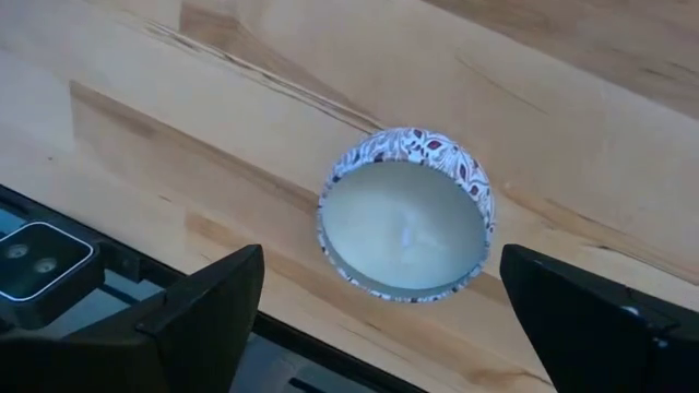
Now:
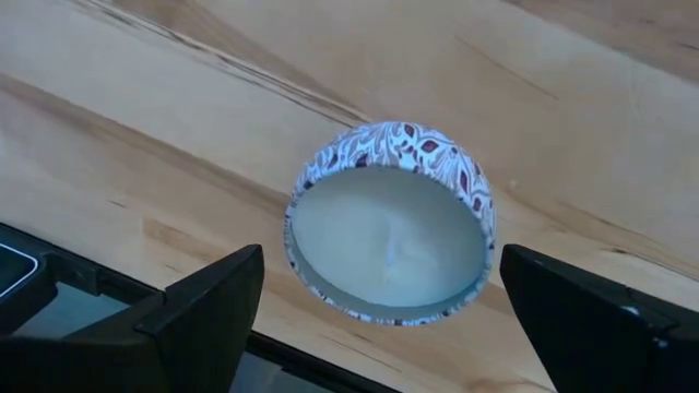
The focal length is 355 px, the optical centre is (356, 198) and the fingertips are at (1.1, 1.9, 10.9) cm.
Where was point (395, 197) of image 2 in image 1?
[407, 189]
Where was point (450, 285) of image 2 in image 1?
[456, 266]
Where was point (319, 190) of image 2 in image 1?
[345, 183]
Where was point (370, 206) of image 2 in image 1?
[387, 199]
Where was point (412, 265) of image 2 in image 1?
[423, 251]
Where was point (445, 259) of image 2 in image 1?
[451, 243]
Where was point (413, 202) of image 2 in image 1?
[422, 193]
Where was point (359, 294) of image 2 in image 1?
[377, 277]
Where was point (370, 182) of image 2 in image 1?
[387, 176]
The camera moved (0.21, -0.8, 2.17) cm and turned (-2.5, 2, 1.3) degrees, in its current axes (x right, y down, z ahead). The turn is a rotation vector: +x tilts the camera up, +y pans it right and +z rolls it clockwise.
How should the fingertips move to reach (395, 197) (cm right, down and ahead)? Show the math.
Same point in image 1: (407, 189)
Lens distortion: small
Without the rotation = (407, 189) rotated by (2.5, -2, -1.3) degrees = (394, 173)
Shift in y = 173 - 197 = -24 px
Pixels from centre = 173 - 198 = -25 px
Depth = (focal length * move down - pixels from centre * move ahead) / shift = (355 * (-0.8) - (-25) * 2.17) / (-24) = (-284 - (-54.25)) / (-24) = -229.75 / (-24) = 9.6 cm
Right of the camera = (x - centre x) * depth / focal length = (395 - 356) * 9.6 / 355 = 1.1 cm
Down from the camera = (y - centre y) * depth / focal length = (197 - 198) * 9.6 / 355 = 0.0 cm
Offset = (right, down, depth) - fingertips = (1.1, 0.0, 9.6) - (1.1, 1.9, 10.9) = (0.0, -1.9, -1.3) cm
Would the fingertips close on that exact spot? no
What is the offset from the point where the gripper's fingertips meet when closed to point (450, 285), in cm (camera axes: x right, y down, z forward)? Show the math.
Same point in image 1: (456, 266)
Lens distortion: small
Without the rotation = (456, 266) rotated by (2.5, -2, -1.3) degrees = (443, 247)
Shift in y = 247 - 285 = -38 px
Pixels from centre = 247 - 198 = 49 px
Depth = (focal length * move down - pixels from centre * move ahead) / shift = (355 * (-0.8) - 49 * 2.17) / (-38) = (-284 - 106.33) / (-38) = -390.33 / (-38) = 10.3 cm
Right of the camera = (x - centre x) * depth / focal length = (450 - 356) * 10.3 / 355 = 2.7 cm
Down from the camera = (y - centre y) * depth / focal length = (285 - 198) * 10.3 / 355 = 2.5 cm
Offset = (right, down, depth) - fingertips = (2.7, 2.5, 10.3) - (1.1, 1.9, 10.9) = (1.6, 0.6, -0.6) cm
Would the fingertips close on that exact spot? yes
